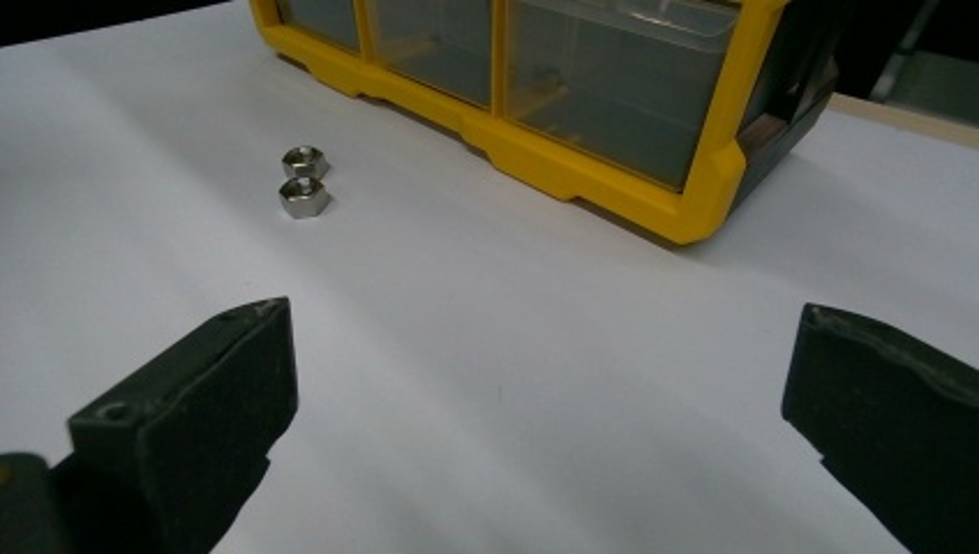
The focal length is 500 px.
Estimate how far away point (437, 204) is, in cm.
27.0
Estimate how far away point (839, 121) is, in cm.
33.3
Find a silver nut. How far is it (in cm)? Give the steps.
Pixel: (303, 197)
Edges: (280, 198), (329, 198)
Apparent size = 329 - 280 = 49 px
Real size ≈ 2.4 cm
Distance = focal length * real size / apparent size = 500 * 2.4 / 49 = 24.5 cm
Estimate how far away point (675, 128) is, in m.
0.217
